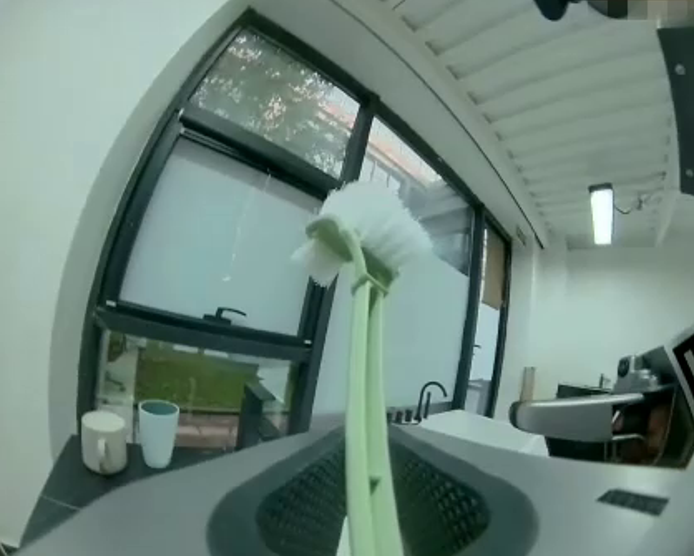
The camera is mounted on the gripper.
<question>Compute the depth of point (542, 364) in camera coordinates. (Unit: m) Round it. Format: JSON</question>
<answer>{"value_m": 3.38}</answer>
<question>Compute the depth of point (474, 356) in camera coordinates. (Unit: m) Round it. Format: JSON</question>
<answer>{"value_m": 2.95}</answer>
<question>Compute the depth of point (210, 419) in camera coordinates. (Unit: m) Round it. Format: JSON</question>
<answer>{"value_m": 1.22}</answer>
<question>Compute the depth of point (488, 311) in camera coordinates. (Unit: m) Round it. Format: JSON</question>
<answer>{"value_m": 3.30}</answer>
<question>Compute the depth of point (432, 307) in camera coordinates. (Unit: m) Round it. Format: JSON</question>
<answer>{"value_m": 2.47}</answer>
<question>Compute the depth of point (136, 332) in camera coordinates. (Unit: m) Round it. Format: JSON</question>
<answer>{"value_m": 0.98}</answer>
